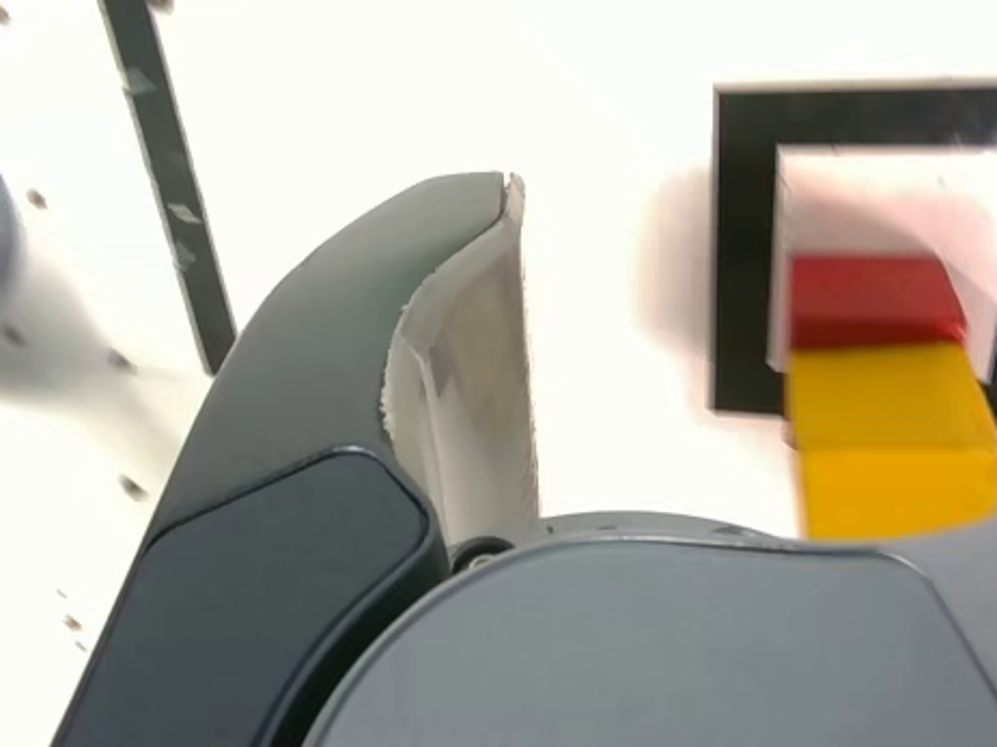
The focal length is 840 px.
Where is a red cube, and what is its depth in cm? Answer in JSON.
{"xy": [873, 296], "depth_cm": 21.6}
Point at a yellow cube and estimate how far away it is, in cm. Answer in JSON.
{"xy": [901, 435], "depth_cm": 17.4}
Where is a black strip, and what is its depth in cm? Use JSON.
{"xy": [169, 196], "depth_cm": 29.3}
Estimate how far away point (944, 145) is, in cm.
22.0
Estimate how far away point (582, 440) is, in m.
0.291
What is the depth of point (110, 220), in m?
0.304
